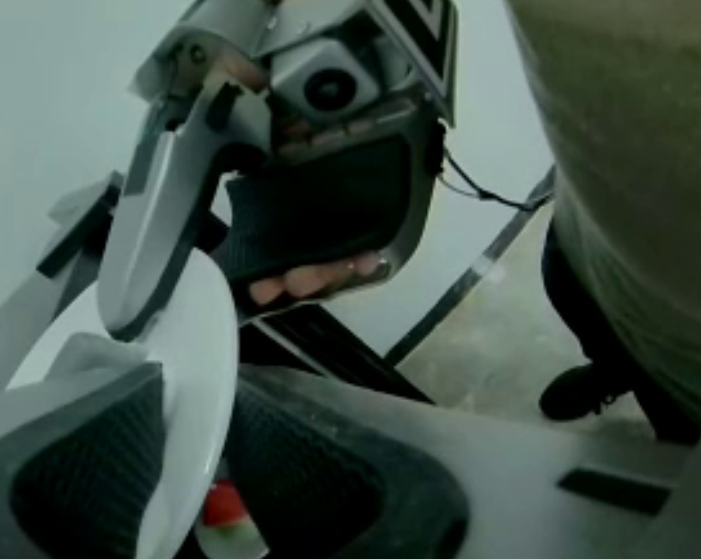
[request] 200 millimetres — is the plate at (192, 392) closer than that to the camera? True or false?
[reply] true
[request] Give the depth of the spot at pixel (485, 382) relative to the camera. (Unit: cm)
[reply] approximately 108.9 centimetres
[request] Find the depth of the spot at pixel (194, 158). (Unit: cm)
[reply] approximately 12.5 centimetres
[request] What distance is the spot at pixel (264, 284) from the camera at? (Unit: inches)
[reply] approximately 5.4 inches
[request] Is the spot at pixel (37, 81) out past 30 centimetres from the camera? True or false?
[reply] true
